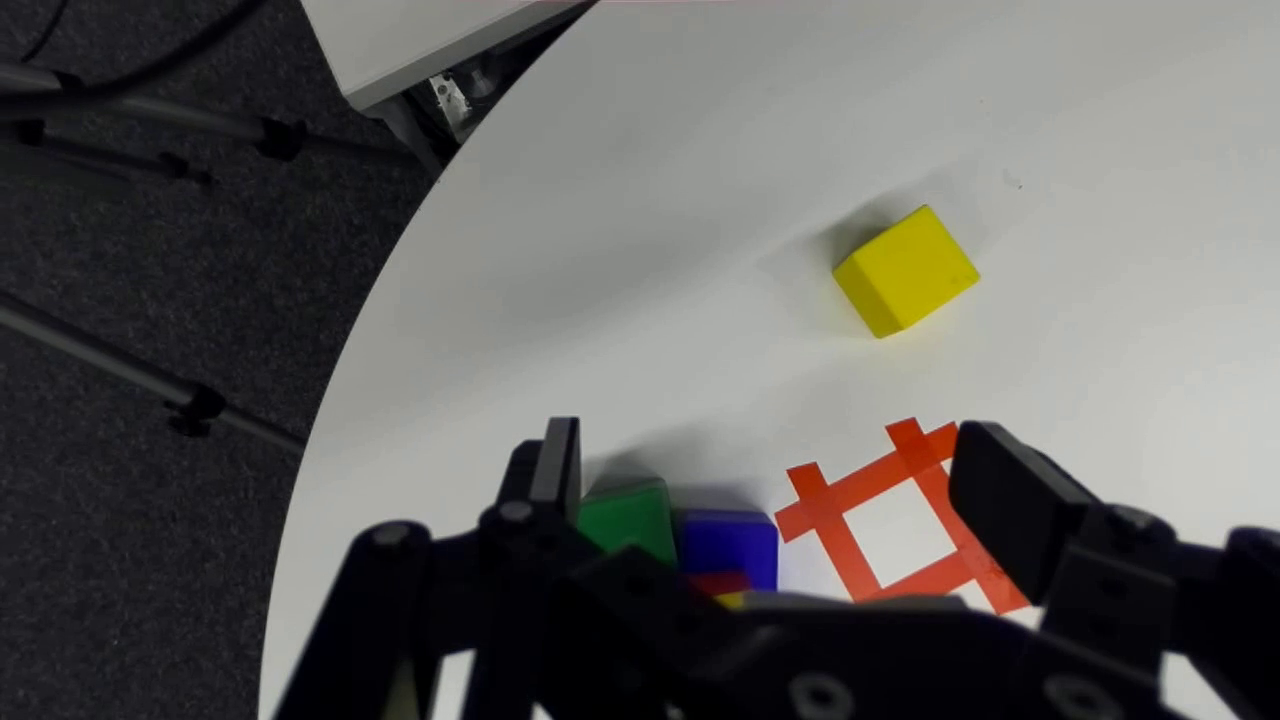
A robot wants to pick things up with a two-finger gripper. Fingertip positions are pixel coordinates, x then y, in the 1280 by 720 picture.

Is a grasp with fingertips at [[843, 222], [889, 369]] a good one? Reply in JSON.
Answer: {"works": true}

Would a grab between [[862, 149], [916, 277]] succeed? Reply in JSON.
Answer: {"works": false, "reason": "finger_hits_object"}

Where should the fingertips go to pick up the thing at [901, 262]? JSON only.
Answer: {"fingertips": [[870, 212], [922, 344]]}

